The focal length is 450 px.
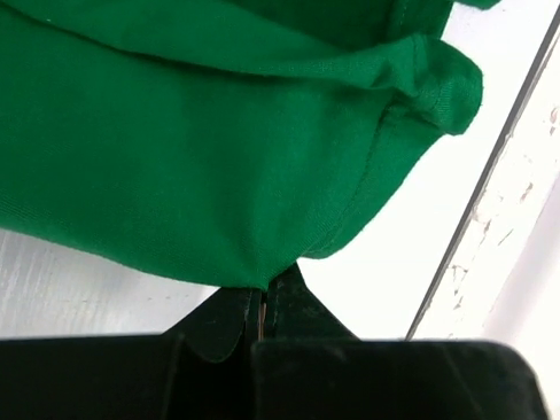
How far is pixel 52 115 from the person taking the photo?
4.83 inches

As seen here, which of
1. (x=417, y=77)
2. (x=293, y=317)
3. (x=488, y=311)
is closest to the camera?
(x=293, y=317)

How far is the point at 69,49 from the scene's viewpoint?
12.3 cm

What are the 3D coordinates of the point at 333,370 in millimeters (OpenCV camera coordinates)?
(4, 11, 32)

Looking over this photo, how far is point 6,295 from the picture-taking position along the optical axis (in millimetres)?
169

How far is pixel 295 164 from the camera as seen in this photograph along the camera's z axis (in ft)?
0.403

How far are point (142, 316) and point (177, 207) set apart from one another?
0.098 metres

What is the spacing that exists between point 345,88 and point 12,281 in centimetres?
14.0

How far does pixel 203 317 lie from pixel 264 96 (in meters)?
0.065

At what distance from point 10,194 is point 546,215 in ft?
1.277

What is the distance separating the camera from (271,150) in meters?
0.122

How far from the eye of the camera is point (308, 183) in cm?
12.4

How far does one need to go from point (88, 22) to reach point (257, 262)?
0.257 feet

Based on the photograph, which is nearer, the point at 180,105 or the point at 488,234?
the point at 180,105

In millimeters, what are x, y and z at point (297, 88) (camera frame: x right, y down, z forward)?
(5, -33, 124)

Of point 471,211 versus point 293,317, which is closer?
point 293,317

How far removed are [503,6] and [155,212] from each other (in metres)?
0.245

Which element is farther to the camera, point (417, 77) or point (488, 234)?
point (488, 234)

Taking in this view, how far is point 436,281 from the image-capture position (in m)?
0.313

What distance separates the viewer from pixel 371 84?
11.8 cm

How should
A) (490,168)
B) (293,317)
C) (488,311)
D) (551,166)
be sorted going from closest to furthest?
(293,317)
(490,168)
(551,166)
(488,311)

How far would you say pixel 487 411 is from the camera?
3.0cm

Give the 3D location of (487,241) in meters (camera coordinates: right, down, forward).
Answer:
(0.153, 0.023, 0.328)
